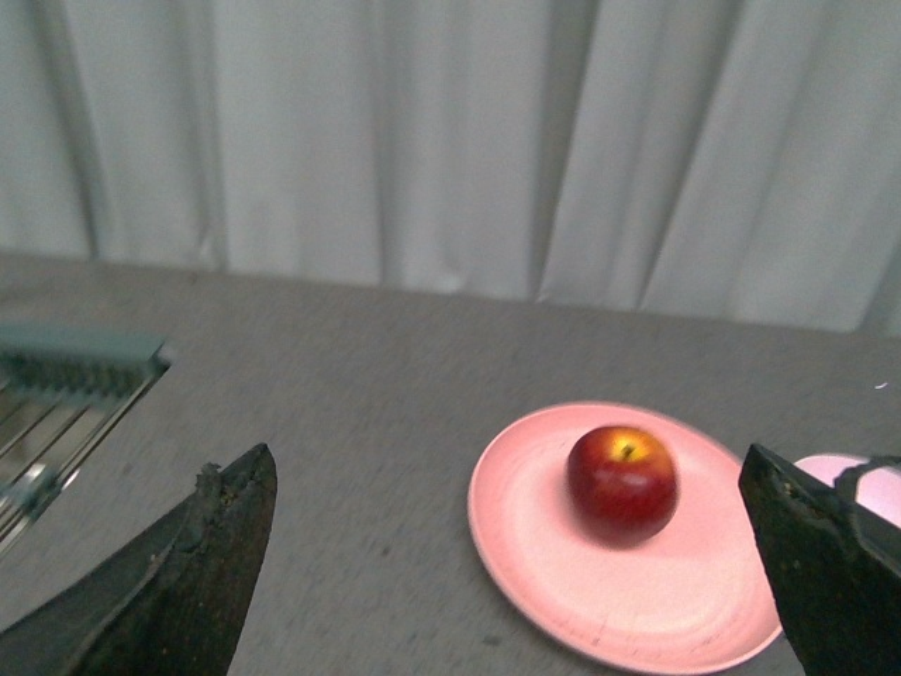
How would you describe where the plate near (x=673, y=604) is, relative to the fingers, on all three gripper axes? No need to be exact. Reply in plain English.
To touch the plate near (x=673, y=604), the robot must shift its gripper 14 cm to the right, 27 cm down and 16 cm forward.

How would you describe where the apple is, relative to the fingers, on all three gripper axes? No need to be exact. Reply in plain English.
To touch the apple, the robot must shift its gripper 11 cm to the right, 19 cm down and 21 cm forward.

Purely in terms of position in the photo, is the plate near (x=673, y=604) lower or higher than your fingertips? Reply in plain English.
The plate near (x=673, y=604) is lower in the photo.

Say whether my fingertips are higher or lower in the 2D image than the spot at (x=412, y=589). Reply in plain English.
In the 2D image, the fingertips appear higher than the spot at (x=412, y=589).

